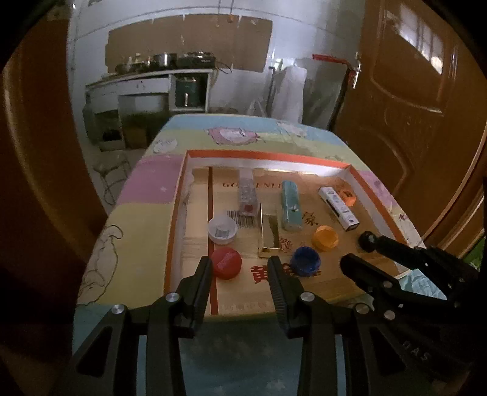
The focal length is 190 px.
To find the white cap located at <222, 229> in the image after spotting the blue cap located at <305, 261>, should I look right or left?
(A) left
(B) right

A

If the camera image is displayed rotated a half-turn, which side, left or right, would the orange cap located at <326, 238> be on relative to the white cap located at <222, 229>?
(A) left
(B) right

A

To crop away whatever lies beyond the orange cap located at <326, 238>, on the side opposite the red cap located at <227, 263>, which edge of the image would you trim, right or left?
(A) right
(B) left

A

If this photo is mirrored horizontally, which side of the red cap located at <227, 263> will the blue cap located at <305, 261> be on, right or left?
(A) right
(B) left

B

